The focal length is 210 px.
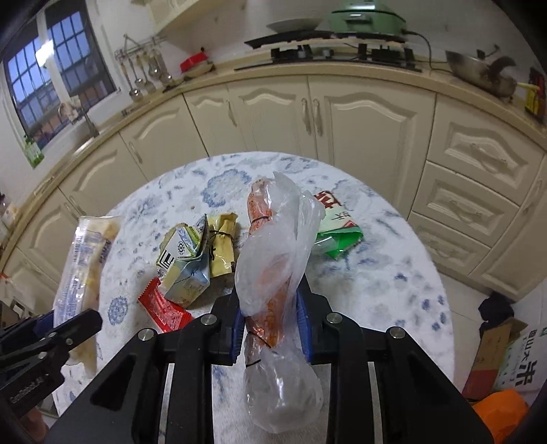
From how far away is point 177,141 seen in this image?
1.110 meters

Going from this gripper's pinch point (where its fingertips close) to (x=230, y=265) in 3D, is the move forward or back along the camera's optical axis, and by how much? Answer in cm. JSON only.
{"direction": "forward", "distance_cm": 4.5}

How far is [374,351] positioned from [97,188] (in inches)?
48.72

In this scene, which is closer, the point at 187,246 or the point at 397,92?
the point at 187,246

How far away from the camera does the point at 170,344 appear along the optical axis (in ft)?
0.216

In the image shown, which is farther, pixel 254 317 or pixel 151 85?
pixel 151 85

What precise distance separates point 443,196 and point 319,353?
72.8cm

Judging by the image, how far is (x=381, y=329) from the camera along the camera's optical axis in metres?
0.128

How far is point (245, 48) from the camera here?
3.555ft

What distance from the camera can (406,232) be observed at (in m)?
0.175

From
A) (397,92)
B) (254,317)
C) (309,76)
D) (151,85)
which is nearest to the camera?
(254,317)

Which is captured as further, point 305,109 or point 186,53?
point 186,53

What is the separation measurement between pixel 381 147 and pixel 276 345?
2.209 feet

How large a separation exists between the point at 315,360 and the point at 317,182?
21.5 centimetres

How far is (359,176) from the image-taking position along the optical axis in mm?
716

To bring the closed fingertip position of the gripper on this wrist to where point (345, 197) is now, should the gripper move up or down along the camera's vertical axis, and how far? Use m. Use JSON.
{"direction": "up", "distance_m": 0.066}

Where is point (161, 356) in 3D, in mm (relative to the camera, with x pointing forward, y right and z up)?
(62, -41, -50)

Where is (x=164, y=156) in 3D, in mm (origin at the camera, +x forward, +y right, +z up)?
(1088, -606, 399)

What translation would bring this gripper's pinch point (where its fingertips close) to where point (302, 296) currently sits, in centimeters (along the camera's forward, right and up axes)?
(-3.7, 1.4, 0.4)

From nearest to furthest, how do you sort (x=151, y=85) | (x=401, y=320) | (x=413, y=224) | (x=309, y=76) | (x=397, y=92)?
1. (x=401, y=320)
2. (x=397, y=92)
3. (x=309, y=76)
4. (x=413, y=224)
5. (x=151, y=85)

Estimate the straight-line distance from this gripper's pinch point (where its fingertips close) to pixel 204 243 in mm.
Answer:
71

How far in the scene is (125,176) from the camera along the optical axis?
94.3 cm

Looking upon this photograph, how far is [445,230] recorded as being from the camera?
0.581 metres

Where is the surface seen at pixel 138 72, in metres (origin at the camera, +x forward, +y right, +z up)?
(1.071, -0.998, 1.170)

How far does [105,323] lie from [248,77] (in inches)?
33.58

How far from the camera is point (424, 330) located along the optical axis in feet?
0.376

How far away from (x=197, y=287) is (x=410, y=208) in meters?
0.764
